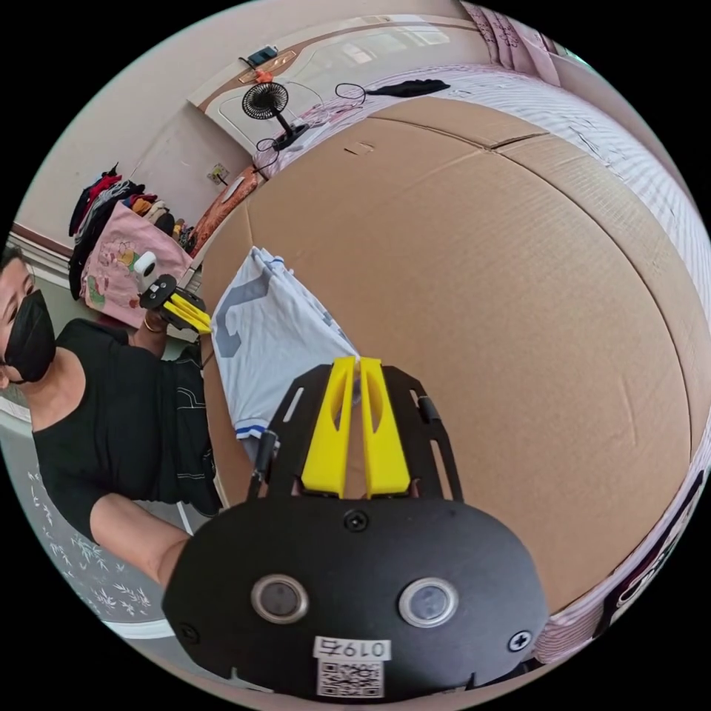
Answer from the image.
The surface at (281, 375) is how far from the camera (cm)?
about 27.1 cm
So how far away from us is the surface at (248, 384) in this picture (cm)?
about 29.9 cm
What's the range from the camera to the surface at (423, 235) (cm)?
about 25.9 cm
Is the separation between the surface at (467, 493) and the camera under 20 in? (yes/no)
yes
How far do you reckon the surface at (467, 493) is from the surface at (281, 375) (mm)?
about 268 mm
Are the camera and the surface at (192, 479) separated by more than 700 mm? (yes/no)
no
